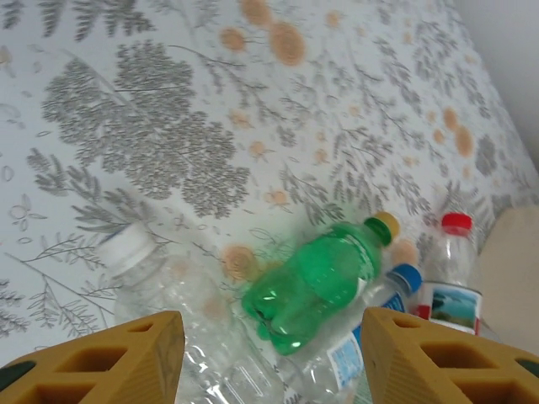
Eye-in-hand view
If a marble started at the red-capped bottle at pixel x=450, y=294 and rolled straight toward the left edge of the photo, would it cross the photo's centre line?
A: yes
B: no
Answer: A
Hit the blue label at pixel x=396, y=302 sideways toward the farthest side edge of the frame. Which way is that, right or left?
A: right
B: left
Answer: B
